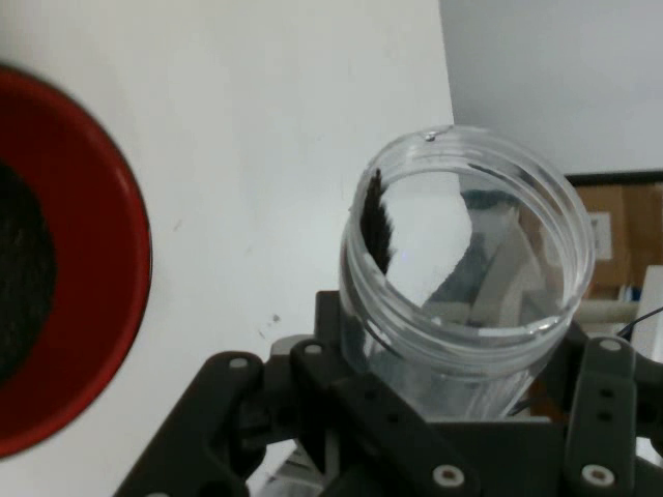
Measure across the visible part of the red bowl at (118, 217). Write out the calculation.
Real span ≈ 13.8 cm
Edge pixels: (75, 101), (75, 418)
Span in pixels = 418 − 101 = 317 px
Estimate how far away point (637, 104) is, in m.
1.044
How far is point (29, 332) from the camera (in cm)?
30.2
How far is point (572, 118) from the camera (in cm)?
111.0
